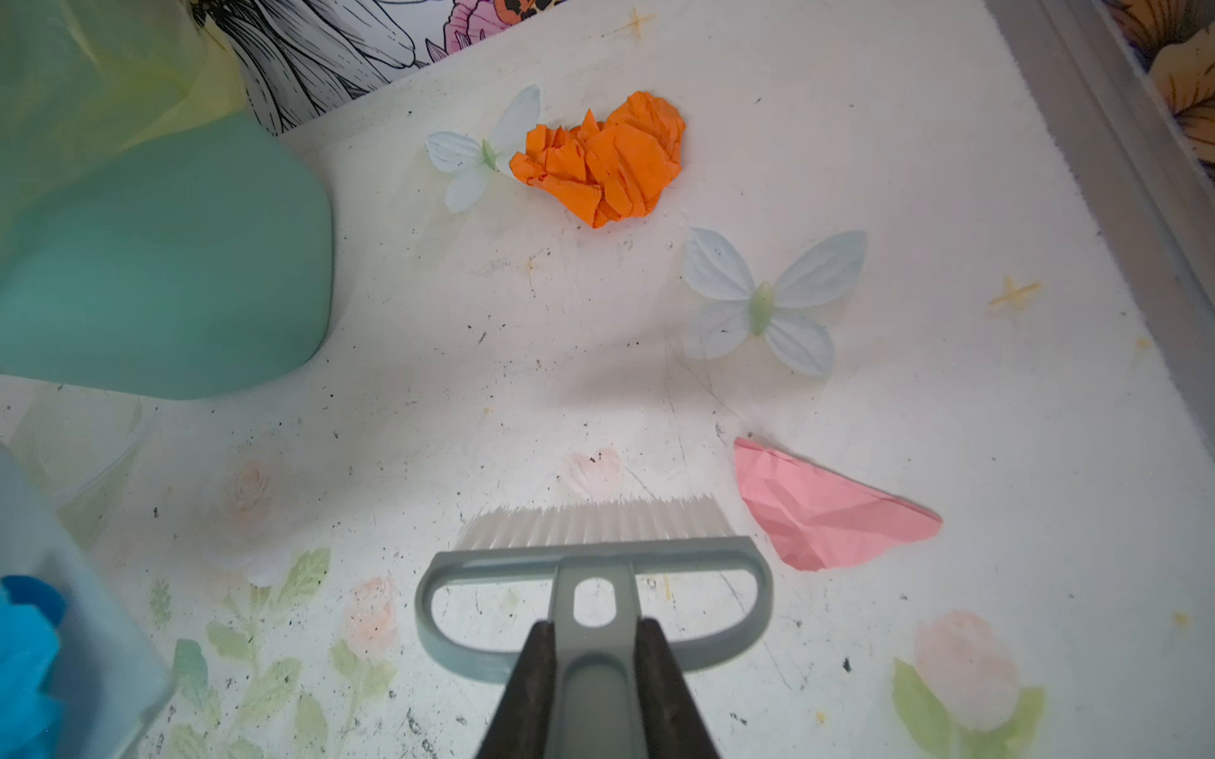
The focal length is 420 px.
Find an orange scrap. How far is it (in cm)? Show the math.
Location: (605, 167)
Edge pixels: (540, 188), (680, 140)
Apparent span = √((680 - 540)² + (188 - 140)²) = 148 px
Actual span ≈ 9.8 cm
Depth = focal length × actual span / apparent span = 420 × 9.8 / 148 = 27.8 cm
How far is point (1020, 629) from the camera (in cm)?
19.4
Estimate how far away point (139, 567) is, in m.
0.350
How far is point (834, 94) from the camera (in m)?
0.270
